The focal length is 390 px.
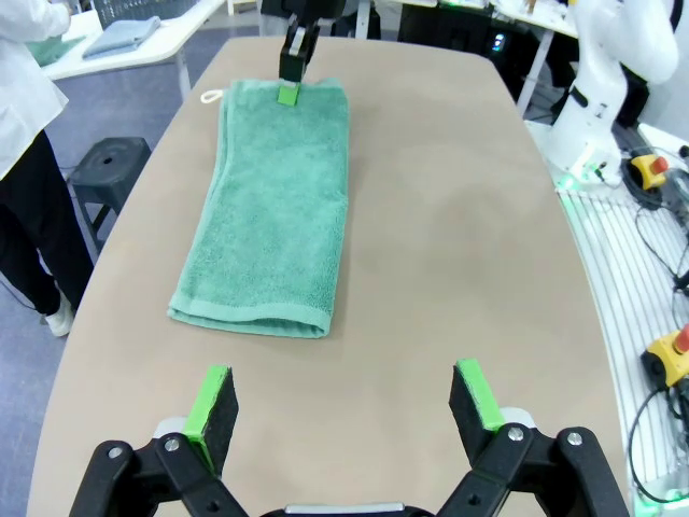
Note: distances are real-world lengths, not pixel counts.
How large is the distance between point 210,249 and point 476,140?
427 millimetres

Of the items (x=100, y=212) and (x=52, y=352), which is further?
(x=100, y=212)

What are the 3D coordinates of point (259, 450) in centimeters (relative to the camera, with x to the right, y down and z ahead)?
(-7.1, 15.8, 30.2)

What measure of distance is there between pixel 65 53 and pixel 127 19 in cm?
21.1

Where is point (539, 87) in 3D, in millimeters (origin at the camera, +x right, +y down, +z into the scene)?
(1463, -1317, 2439)

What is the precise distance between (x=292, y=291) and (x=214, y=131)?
310mm

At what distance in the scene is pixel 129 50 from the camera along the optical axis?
2.477 ft

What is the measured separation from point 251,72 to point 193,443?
70.9 cm

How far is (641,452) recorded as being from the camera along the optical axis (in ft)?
1.38

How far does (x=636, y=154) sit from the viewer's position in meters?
0.80

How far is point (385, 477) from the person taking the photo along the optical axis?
0.29m

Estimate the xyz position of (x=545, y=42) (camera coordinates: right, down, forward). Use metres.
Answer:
(0.993, -1.092, 1.516)

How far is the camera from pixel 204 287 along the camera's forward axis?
0.39 meters

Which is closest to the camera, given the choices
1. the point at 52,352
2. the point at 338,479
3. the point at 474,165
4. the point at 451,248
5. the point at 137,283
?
the point at 338,479

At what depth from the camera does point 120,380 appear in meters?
0.33

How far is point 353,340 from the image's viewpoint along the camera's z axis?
1.206 ft

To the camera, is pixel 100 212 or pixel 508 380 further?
pixel 100 212

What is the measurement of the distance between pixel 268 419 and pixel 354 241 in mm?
215

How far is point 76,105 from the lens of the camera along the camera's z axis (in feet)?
7.03

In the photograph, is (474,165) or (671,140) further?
(671,140)

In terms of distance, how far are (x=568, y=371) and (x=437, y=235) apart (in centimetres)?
21.7

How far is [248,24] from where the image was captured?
2.91 meters

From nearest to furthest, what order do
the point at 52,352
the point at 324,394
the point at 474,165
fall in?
the point at 324,394 → the point at 474,165 → the point at 52,352
